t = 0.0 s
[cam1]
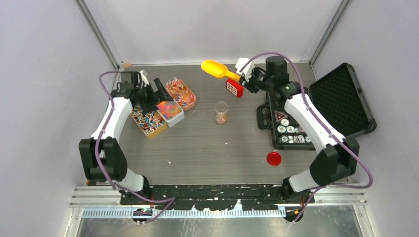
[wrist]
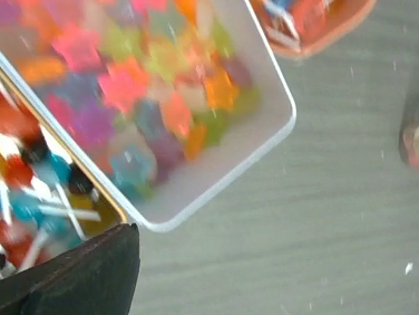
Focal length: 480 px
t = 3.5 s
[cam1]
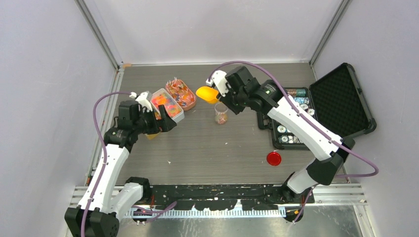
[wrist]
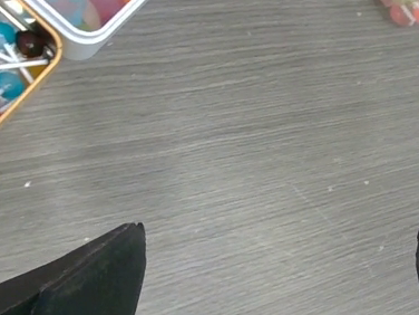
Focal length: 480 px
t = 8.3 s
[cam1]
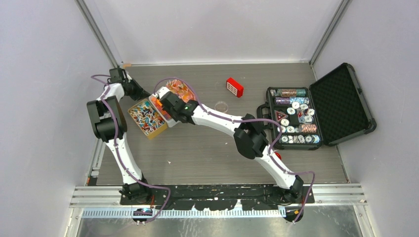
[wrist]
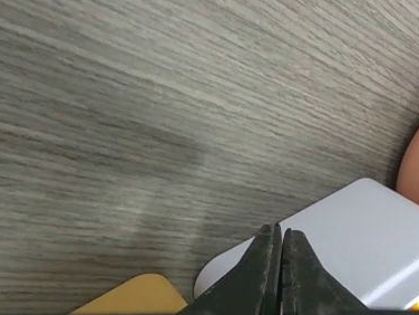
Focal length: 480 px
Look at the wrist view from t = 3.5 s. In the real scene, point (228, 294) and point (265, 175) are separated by 9 cm, point to point.
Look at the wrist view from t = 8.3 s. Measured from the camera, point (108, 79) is 14 cm away.
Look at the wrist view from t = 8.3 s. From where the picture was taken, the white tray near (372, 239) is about 18 cm away.
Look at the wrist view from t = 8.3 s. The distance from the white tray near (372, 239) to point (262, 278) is 9 cm.
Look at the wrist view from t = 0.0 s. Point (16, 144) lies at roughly 24 cm from the camera.
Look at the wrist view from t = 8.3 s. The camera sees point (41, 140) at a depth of 14 cm.
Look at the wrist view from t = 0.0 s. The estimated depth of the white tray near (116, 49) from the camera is 25 cm.
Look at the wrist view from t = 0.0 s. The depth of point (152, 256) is 31 cm.
